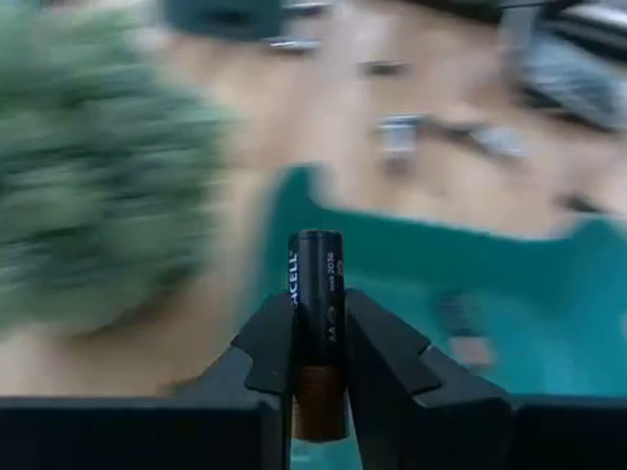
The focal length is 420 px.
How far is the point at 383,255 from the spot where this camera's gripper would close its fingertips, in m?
0.148

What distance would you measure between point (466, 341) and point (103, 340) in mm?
207

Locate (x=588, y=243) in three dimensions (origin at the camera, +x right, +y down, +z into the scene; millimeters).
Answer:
(151, 5, 242)

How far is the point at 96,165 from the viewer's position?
0.138m

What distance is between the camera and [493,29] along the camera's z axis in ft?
1.838

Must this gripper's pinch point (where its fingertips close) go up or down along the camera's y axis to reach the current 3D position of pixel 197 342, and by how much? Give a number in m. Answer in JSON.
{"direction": "down", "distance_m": 0.039}

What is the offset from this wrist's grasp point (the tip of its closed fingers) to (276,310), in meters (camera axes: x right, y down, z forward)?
(-0.010, -0.004, -0.019)

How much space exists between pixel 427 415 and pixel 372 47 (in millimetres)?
471

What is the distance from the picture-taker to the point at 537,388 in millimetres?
248

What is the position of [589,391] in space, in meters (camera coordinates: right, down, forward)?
(0.152, 0.086, 0.241)

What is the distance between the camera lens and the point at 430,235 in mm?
248

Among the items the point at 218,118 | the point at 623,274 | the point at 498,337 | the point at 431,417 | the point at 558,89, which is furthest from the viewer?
the point at 558,89

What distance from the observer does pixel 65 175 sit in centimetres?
12.9

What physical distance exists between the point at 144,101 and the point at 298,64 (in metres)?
0.290

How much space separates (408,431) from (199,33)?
1.435 feet

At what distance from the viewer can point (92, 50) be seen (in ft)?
0.490

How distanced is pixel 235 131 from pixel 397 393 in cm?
30.2

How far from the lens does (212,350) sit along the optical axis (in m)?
0.225

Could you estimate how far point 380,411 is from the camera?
0.074 m

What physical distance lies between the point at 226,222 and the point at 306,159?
0.297 ft

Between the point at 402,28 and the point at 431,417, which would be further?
the point at 402,28

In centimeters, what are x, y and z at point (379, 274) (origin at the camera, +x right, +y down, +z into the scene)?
(4.0, 2.5, 26.3)

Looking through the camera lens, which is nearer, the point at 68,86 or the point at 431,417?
the point at 431,417

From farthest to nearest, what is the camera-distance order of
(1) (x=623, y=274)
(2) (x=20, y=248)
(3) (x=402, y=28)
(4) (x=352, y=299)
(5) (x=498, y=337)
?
(3) (x=402, y=28), (5) (x=498, y=337), (1) (x=623, y=274), (2) (x=20, y=248), (4) (x=352, y=299)

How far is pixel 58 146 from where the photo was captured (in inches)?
5.19

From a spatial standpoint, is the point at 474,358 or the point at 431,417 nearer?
the point at 431,417

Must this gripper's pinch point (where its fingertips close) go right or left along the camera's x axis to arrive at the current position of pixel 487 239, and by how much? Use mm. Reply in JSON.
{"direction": "right", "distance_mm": 99}
